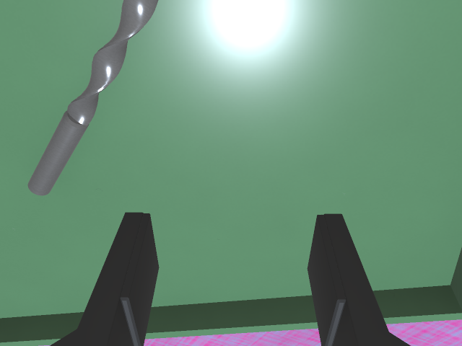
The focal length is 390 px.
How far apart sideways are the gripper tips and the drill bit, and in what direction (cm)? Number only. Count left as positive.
+4.4
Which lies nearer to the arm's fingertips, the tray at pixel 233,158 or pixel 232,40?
tray
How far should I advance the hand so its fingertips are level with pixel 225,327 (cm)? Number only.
2.8
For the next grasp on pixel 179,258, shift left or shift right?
left
